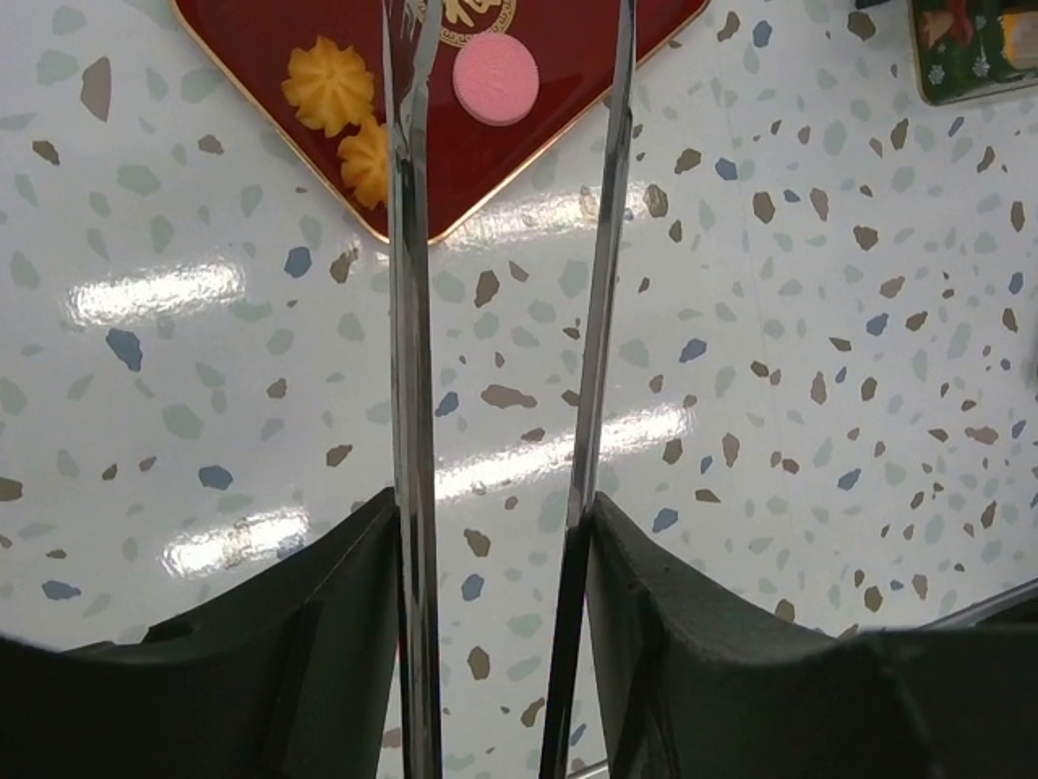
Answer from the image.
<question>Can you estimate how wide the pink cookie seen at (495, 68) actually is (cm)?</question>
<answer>4.4 cm</answer>
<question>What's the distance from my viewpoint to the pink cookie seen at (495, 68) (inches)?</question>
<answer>12.5 in</answer>
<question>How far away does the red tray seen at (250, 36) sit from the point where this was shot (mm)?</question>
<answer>294 mm</answer>
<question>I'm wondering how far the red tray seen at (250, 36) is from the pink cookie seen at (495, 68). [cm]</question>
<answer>11.7 cm</answer>
